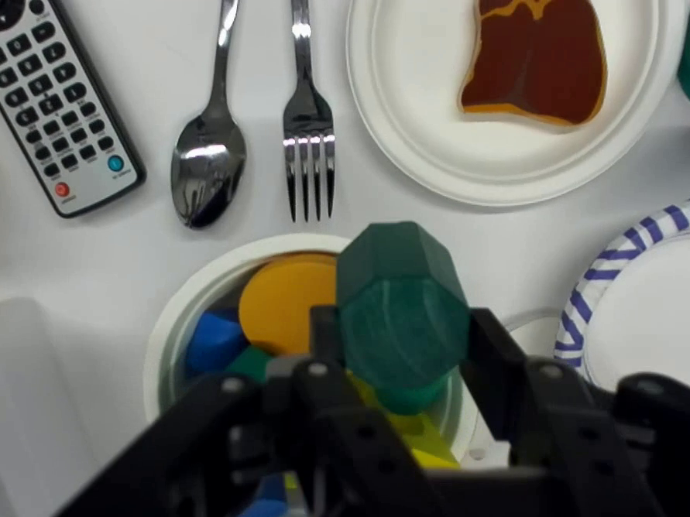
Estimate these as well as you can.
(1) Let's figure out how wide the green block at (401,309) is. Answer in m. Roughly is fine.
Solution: That'd be about 0.03 m.
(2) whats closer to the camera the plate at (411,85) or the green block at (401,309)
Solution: Should be the green block.
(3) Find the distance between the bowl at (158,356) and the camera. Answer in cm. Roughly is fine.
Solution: The bowl at (158,356) sits about 26 cm away.
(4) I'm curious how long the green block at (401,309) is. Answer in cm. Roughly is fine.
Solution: 5 cm end to end.
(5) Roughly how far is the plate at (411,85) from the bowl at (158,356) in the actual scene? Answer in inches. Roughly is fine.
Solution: Estimated: 7 in.
